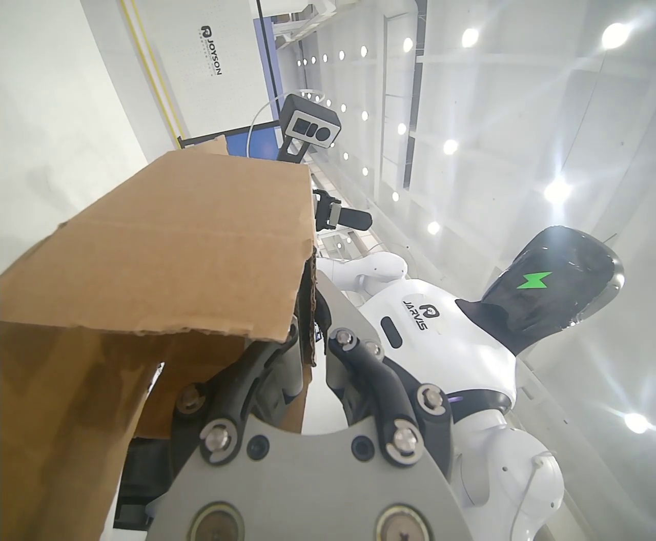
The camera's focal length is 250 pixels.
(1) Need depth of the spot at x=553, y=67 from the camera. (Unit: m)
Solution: About 2.71 meters.
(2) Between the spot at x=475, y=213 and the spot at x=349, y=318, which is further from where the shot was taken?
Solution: Probably the spot at x=475, y=213.
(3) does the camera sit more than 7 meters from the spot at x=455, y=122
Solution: No.
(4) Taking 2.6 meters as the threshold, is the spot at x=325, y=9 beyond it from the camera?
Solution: Yes.
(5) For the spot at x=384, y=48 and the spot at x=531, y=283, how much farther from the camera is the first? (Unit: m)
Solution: 4.35 meters, approximately.
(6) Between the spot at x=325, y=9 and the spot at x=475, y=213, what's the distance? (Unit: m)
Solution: Around 4.84 meters.
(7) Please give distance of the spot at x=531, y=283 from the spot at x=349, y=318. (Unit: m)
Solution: About 0.52 meters.
